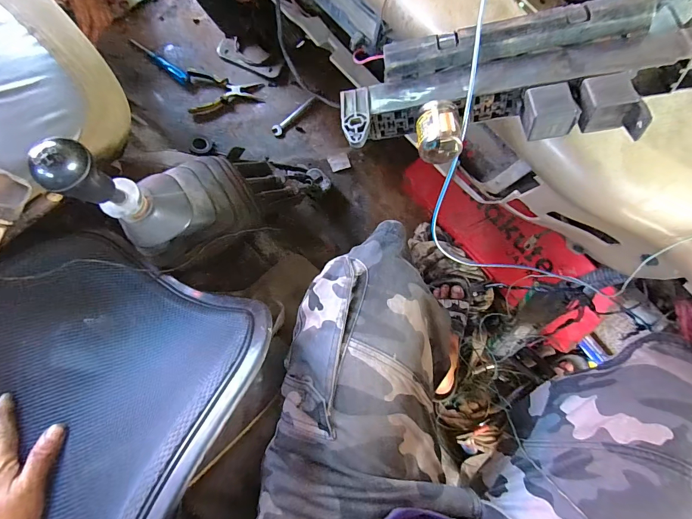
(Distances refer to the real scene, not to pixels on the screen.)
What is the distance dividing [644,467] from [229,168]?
0.614 m

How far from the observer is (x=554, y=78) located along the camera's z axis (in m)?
0.252

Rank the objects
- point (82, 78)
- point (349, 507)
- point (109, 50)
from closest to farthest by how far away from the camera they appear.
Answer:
point (349, 507), point (82, 78), point (109, 50)

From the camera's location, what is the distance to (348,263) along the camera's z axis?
0.414 m

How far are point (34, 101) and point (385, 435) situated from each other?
576mm

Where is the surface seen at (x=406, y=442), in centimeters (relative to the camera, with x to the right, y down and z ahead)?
(6.5, 19.7, 38.8)

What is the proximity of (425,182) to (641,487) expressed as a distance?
599 mm

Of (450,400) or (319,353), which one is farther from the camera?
(450,400)

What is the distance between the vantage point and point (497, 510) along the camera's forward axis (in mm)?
400

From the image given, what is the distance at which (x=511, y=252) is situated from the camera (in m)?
0.762

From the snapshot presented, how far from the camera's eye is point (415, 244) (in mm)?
841

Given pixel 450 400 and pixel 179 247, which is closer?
pixel 179 247

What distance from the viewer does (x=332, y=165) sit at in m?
0.851

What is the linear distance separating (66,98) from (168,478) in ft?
1.529

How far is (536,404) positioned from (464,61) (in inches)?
18.05

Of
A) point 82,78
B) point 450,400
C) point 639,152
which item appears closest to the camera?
point 639,152

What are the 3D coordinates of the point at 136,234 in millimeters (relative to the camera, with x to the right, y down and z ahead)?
(-253, -30, 438)

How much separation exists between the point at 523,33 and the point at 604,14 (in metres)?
0.051

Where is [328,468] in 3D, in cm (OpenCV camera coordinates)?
(-1.8, 20.9, 36.3)

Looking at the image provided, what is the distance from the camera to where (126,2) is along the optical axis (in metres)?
0.891

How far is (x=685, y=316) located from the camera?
0.448m

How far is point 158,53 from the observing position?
0.896m

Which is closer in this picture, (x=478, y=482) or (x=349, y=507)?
(x=349, y=507)
